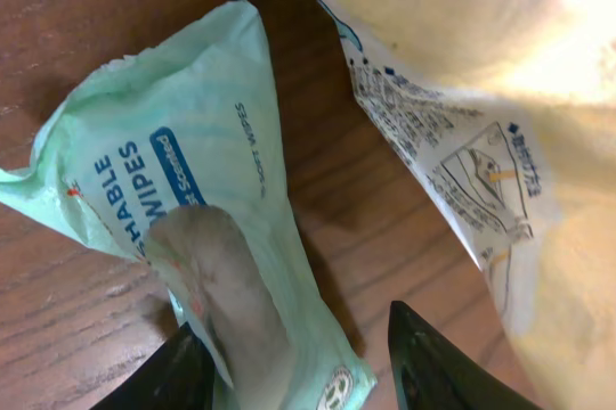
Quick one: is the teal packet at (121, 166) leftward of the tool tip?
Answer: yes
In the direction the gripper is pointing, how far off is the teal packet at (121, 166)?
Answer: approx. 0.007 metres
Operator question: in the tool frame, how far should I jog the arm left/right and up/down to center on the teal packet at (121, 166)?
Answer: left 0.038 metres, up 0.044 metres
